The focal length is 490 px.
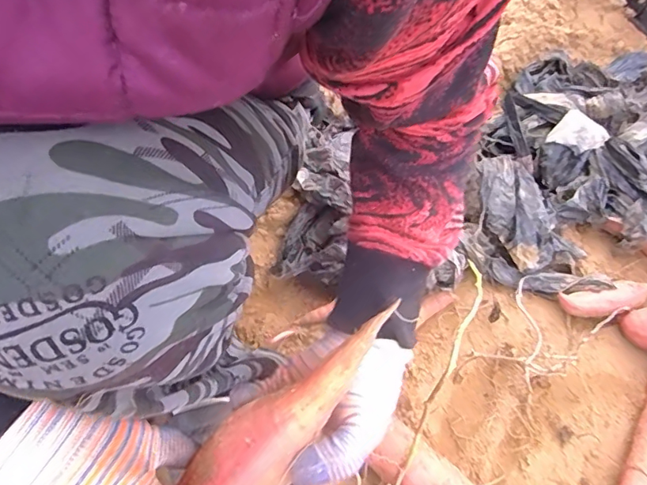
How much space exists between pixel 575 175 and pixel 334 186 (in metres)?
0.362

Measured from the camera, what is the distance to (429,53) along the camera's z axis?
0.220 meters

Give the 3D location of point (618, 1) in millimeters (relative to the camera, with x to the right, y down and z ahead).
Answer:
(623, -509, 1041)

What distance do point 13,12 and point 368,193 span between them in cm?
25.3

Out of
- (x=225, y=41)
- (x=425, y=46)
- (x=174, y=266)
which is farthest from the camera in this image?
(x=425, y=46)

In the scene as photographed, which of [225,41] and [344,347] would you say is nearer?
[225,41]

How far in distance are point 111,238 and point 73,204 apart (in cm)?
1.6

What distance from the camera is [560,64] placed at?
0.873 meters

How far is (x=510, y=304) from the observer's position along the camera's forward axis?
63.3 centimetres

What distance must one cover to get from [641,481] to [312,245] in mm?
455

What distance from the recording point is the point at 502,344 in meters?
0.613

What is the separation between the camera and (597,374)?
60.3cm

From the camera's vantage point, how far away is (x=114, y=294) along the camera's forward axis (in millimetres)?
164

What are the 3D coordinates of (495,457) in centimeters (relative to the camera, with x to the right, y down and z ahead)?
(19.0, 23.8, 55.0)

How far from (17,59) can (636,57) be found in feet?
3.601

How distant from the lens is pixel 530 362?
56.6 cm

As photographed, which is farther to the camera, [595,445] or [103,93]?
[595,445]

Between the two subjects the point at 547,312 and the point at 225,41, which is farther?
the point at 547,312

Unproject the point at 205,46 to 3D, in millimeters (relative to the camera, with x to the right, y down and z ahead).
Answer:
(-32, -54, 133)

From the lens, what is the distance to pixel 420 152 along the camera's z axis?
331 millimetres

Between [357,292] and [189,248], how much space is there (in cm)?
19.0

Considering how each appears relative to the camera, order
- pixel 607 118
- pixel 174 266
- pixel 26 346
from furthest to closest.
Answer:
pixel 607 118 → pixel 174 266 → pixel 26 346

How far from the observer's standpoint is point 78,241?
155 millimetres
